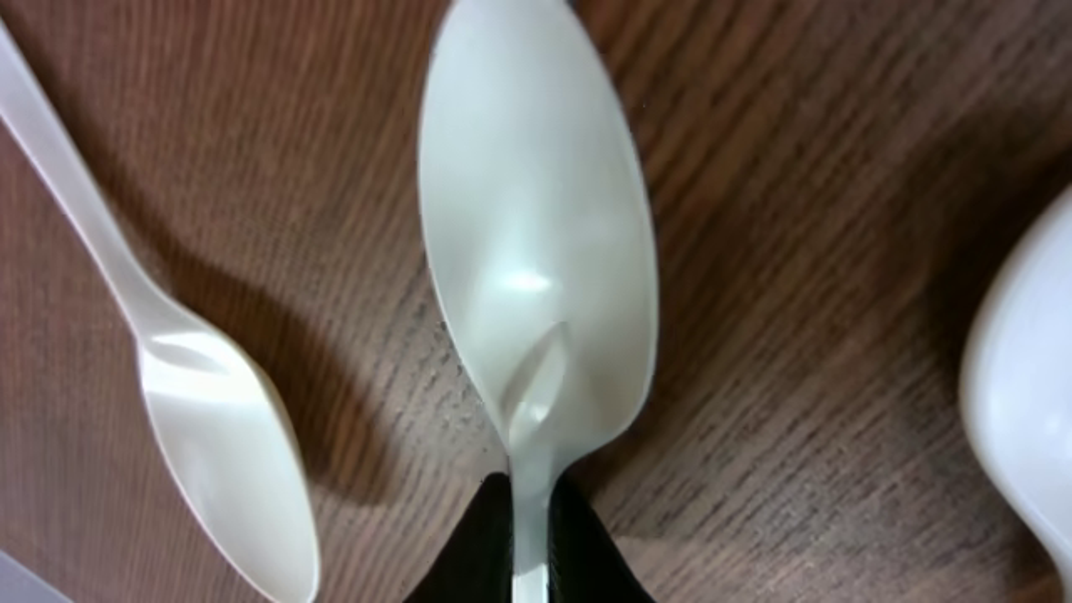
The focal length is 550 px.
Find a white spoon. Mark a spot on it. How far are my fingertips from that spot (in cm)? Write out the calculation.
Where the fingertips would meet: pixel (529, 499), depth: about 9.5 cm
White spoon: pixel (536, 252), depth: about 7.8 cm
Forward = object depth - fingertip depth = 7.8 - 9.5 = -1.7 cm
Right of the fingertips: about 0.1 cm
Down from the fingertips: about -4.2 cm
Total distance = sqrt(forward^2 + right^2 + down^2) = sqrt((-1.7)^2 + 0.1^2 + (-4.2)^2) = 4.5 cm
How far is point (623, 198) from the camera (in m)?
0.072
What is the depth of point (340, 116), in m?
0.083
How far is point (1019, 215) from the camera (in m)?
0.062
